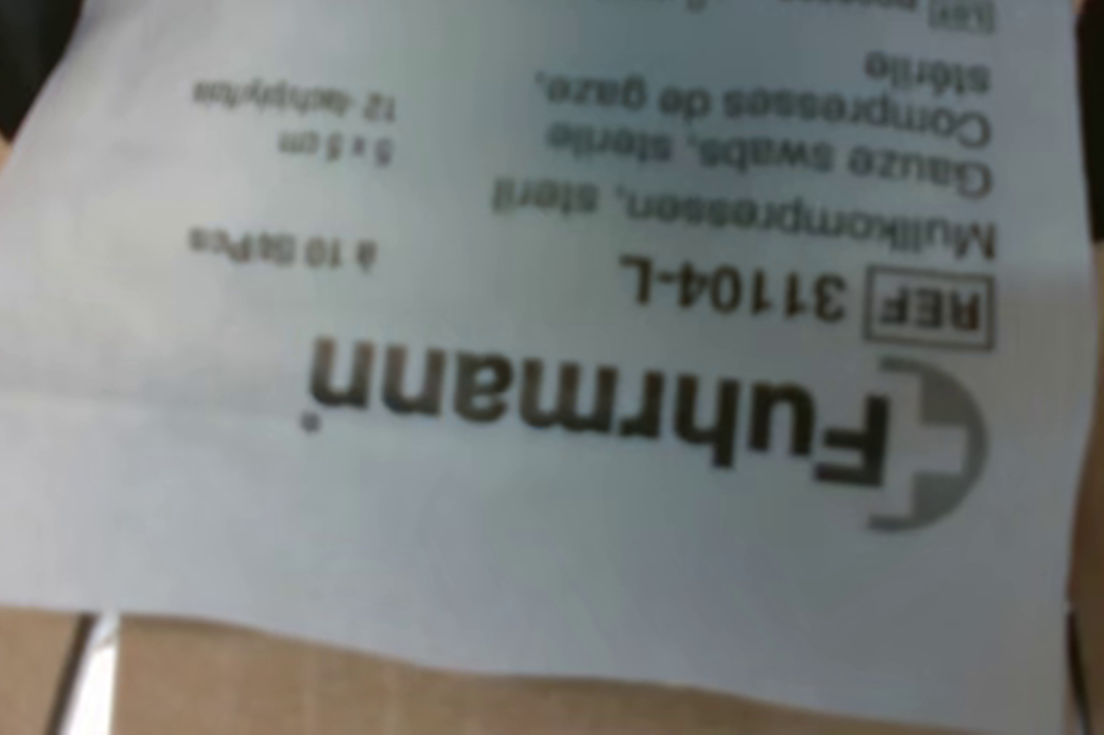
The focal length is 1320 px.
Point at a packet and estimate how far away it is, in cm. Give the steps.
Position in the image: (530, 200)
Opposite edges: (26, 124), (1086, 226)
Apparent size = √((1086 - 26)² + (226 - 124)²) = 1065 px
Actual size ≈ 6.6 cm
Depth = focal length × actual size / apparent size = 1320 × 6.6 / 1065 = 8.2 cm
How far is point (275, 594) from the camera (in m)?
0.081
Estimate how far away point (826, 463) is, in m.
0.076
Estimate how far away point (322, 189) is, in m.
0.081
